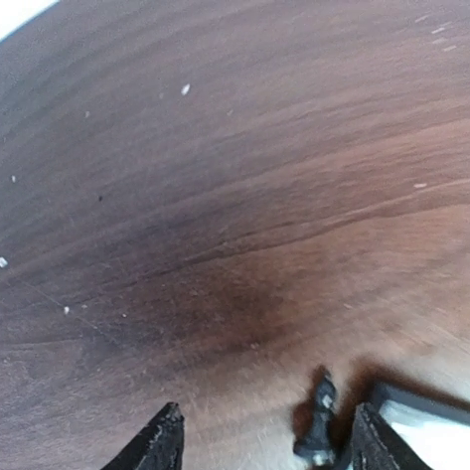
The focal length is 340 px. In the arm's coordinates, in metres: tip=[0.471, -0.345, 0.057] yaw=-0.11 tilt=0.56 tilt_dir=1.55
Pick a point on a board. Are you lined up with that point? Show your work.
Board: at (465, 422)
Going straight down, the gripper lands at: (273, 385)
Gap right in the image ≈ 0.084 m
Gap up in the image ≈ -0.019 m
Image right, in the arm's axes = (cos(yaw), sin(yaw)) = (cos(-0.11), sin(-0.11)) = (0.994, -0.110)
Image up, in the arm's axes = (-sin(yaw), cos(yaw)) = (0.110, 0.994)
Move = gap right * image right + gap up * image up = 0.084 * (0.994, -0.110) + (-0.019) * (0.110, 0.994) = (0.081, -0.028) m
New position = tip + move = (0.471, -0.345) + (0.081, -0.028) = (0.552, -0.373) m
Distance to move = sqrt(0.081^2 + (-0.028)^2) = 0.086 m
Lined up (within 0.02 m)? 0.086 >= 0.02, so no
